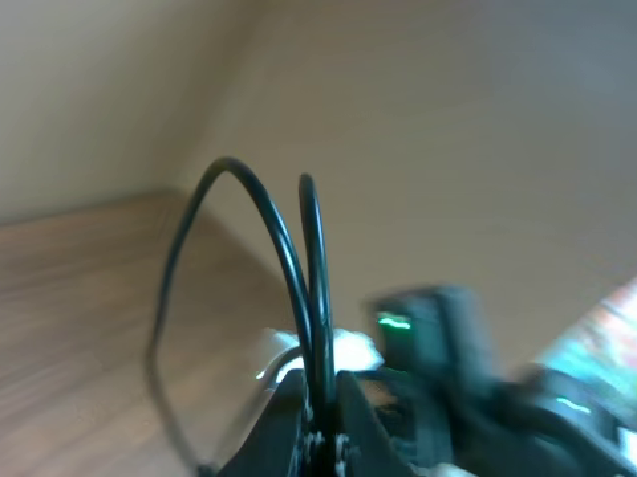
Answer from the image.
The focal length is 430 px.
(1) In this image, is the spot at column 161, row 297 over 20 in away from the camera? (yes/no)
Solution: yes
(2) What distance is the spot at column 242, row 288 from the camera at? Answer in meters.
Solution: 0.852 m
